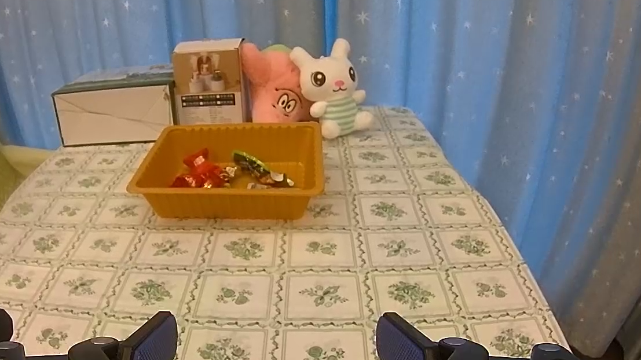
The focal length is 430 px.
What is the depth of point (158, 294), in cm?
49.5
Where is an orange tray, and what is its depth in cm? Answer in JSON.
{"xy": [292, 149], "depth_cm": 73.5}
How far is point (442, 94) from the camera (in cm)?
101.0
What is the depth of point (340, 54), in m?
0.811
